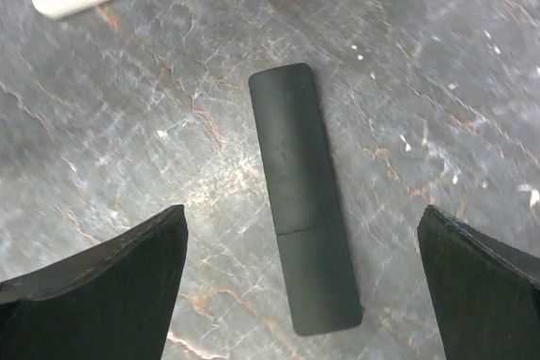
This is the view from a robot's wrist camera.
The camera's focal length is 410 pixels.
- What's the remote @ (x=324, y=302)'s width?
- I'd put it at 38 millimeters.
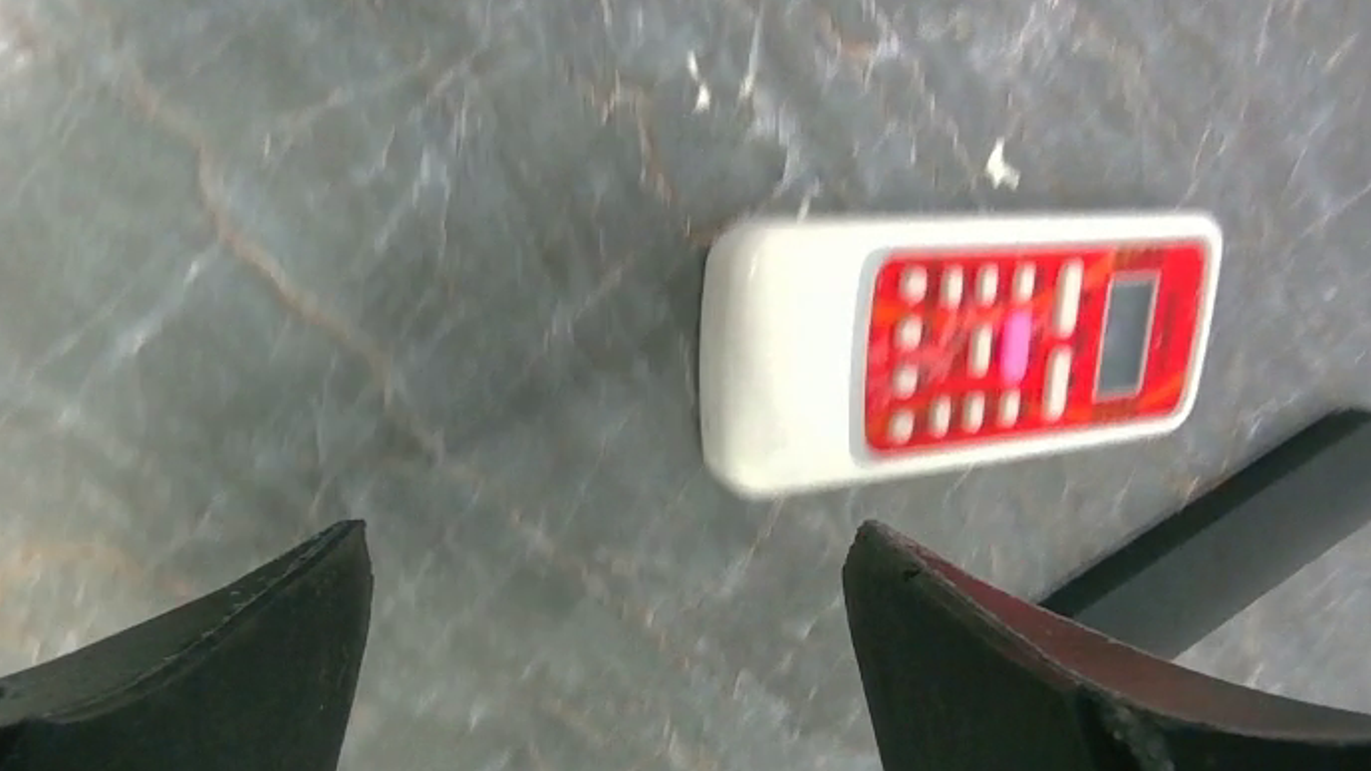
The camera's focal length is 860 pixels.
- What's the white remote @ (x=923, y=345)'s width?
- I'd put it at 53 millimeters.
